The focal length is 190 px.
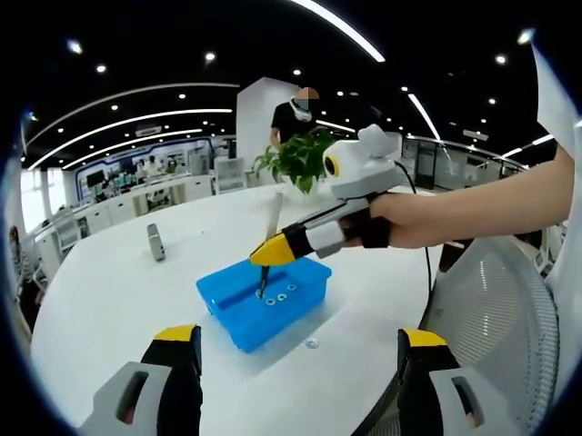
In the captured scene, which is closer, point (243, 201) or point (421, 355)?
point (421, 355)

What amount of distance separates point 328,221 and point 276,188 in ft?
3.618

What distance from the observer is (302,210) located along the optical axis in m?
0.741

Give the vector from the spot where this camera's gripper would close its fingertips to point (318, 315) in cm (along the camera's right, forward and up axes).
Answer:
(2.0, 14.5, -5.6)

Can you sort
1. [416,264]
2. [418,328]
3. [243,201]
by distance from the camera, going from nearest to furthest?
[418,328] → [416,264] → [243,201]

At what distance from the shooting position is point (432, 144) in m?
4.131

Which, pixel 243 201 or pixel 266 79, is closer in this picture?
pixel 243 201

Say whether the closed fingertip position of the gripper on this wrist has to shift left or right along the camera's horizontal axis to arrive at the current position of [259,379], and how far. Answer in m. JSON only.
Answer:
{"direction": "left", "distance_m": 0.050}

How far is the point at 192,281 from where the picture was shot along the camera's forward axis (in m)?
0.323

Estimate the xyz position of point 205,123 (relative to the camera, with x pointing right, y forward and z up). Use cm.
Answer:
(-296.0, 455.3, 344.5)

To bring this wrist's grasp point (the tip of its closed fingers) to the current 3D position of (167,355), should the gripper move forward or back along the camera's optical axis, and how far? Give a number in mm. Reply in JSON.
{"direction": "back", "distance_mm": 59}

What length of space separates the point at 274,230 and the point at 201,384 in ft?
0.655

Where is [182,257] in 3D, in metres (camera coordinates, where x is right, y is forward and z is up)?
(-0.292, 0.401, -0.050)

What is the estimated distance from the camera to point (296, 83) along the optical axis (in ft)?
8.760

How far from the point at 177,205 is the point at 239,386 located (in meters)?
1.021

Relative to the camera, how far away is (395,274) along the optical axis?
34.7 centimetres

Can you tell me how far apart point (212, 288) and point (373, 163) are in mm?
266

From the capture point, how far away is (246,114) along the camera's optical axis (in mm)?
2895

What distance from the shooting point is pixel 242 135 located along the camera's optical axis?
3150 millimetres

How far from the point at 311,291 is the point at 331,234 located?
0.361ft

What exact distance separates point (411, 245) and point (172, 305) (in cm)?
36.3

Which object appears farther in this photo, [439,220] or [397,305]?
[397,305]

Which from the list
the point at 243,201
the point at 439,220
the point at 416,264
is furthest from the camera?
the point at 243,201

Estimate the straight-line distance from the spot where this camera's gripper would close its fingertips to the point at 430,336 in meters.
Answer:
0.078

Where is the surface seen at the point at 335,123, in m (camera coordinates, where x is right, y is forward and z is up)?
(0.877, 4.434, 3.048)

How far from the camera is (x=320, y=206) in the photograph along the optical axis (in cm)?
79.5

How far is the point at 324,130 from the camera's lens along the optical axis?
2.281ft
